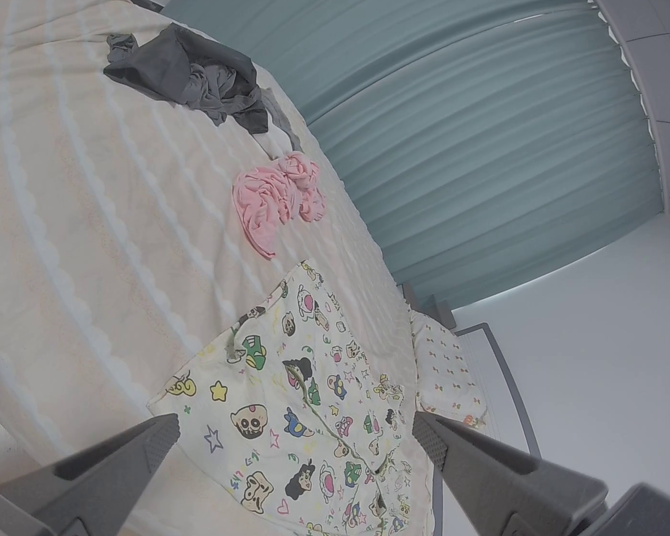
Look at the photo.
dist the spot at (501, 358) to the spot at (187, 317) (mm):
1568
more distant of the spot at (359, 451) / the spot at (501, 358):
spot at (501, 358)
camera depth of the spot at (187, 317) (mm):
229
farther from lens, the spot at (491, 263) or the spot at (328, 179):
spot at (491, 263)
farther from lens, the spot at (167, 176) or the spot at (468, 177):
spot at (468, 177)
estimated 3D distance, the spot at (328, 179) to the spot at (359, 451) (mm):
1029
